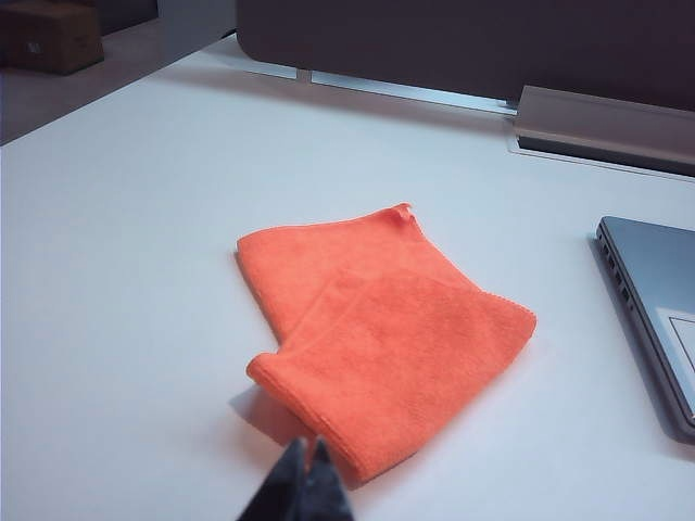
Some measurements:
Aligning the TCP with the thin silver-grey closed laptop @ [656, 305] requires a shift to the right.
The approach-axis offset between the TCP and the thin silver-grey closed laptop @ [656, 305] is 8.7 inches.
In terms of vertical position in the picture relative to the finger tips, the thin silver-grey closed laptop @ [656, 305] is further up.
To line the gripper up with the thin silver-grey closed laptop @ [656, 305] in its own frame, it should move 8.4 inches right and 4.4 inches down.
